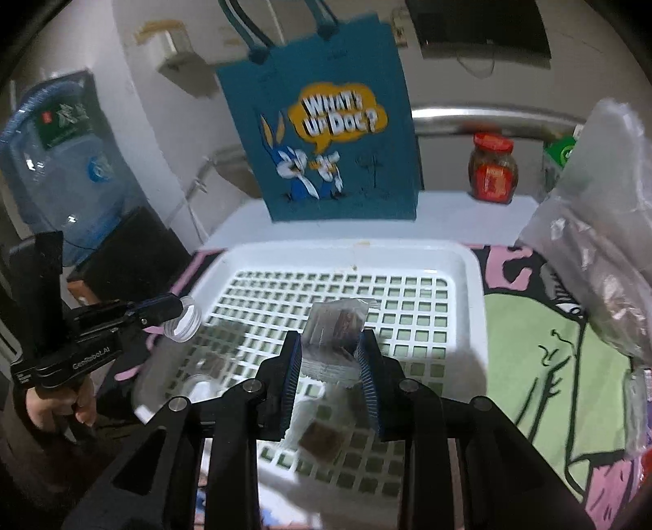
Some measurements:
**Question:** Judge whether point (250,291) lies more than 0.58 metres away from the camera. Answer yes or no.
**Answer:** no

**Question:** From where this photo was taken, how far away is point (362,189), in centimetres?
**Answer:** 36.0

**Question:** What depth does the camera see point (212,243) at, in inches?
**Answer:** 18.4

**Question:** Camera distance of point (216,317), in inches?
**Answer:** 11.1

